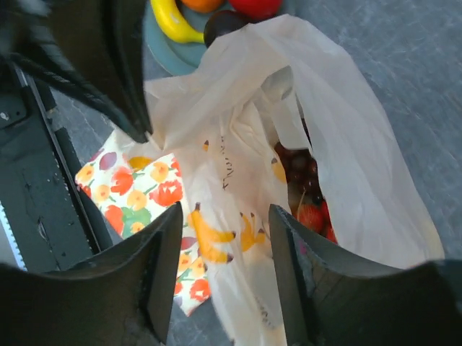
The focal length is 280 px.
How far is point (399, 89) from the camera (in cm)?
38.9
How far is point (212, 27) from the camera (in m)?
0.36
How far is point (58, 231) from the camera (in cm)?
44.2
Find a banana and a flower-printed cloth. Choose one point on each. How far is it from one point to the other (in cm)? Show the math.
Banana: pixel (174, 25), depth ≈ 38.8 cm
Flower-printed cloth: pixel (133, 189), depth ≈ 40.0 cm
Difference in the image plane ≈ 23.5 cm
Depth difference = 40.0 - 38.8 = 1.2 cm
Straight-line distance = sqrt(difference in the image plane^2 + depth difference^2) = sqrt(23.5^2 + 1.2^2) = 23.5 cm
